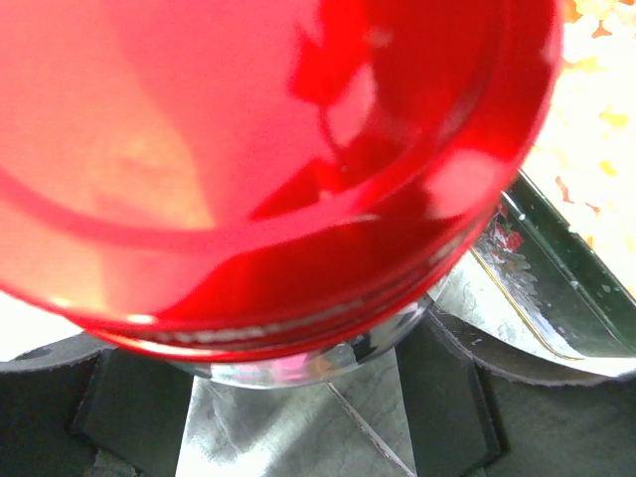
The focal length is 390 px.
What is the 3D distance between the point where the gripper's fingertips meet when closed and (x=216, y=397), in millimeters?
54

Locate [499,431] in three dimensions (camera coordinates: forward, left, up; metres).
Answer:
(0.061, -0.029, -0.030)

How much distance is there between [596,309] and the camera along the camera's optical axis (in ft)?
0.38

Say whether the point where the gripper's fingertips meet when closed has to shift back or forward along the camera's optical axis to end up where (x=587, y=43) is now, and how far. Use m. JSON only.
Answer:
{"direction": "forward", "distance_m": 0.037}

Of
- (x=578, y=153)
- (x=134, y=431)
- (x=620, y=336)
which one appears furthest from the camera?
(x=578, y=153)

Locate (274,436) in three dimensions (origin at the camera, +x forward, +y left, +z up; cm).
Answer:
(14.6, 1.6, -7.4)

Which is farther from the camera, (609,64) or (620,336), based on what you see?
(609,64)

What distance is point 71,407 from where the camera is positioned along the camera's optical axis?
65 mm

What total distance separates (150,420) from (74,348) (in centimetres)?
2.9

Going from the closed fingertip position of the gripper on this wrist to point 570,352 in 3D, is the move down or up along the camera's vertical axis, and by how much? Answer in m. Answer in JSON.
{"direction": "down", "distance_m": 0.024}

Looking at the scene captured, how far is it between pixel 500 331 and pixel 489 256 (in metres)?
0.03

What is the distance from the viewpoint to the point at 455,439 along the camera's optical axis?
0.08m

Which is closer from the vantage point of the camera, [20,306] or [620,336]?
[620,336]

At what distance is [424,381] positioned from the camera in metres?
0.10

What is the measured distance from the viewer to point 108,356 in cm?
7.7

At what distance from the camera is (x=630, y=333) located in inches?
4.34

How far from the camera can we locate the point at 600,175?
167 millimetres

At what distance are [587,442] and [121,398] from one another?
0.271 ft

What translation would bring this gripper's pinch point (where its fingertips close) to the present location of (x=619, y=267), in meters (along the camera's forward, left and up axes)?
(0.005, -0.128, 0.007)

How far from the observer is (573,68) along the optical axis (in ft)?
0.60

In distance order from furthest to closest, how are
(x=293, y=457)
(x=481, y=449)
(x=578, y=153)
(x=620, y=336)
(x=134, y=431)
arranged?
(x=578, y=153), (x=293, y=457), (x=620, y=336), (x=134, y=431), (x=481, y=449)

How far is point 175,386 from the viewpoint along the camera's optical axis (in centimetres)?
11.2

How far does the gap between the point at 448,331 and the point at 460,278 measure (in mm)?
76

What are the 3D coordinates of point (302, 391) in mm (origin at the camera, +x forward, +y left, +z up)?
(150, 5, -58)

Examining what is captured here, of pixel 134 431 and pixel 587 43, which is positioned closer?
pixel 134 431

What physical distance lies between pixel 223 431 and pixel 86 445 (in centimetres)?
8.3

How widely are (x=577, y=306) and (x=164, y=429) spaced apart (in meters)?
0.13
